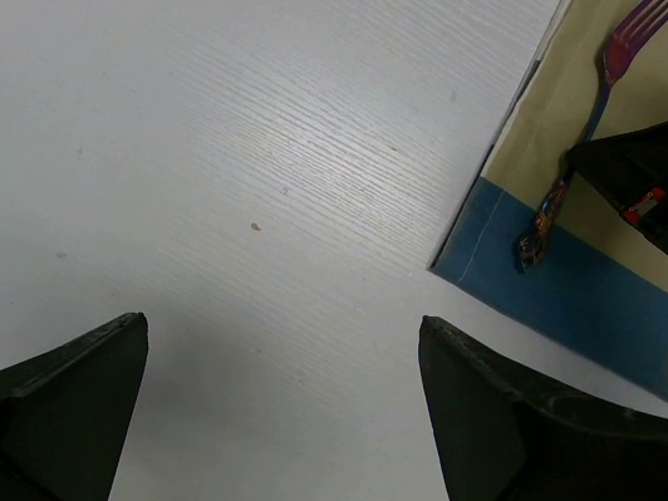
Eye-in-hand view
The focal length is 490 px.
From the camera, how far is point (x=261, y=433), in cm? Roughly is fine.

Approximately 32 cm

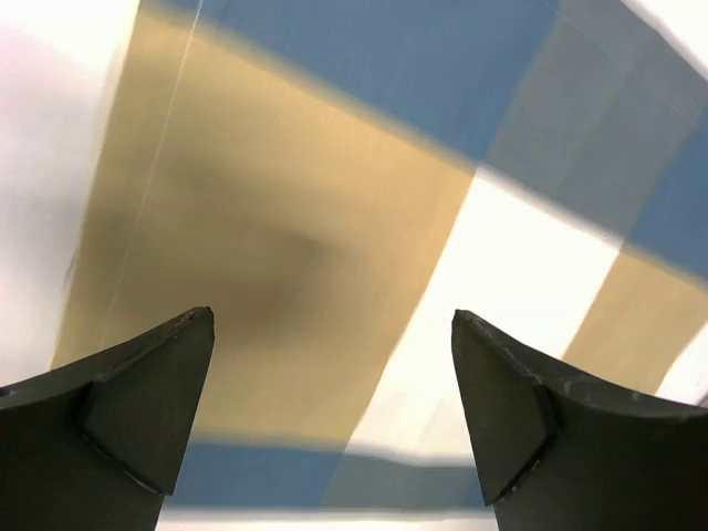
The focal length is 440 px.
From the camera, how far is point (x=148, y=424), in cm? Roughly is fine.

Approximately 10 cm

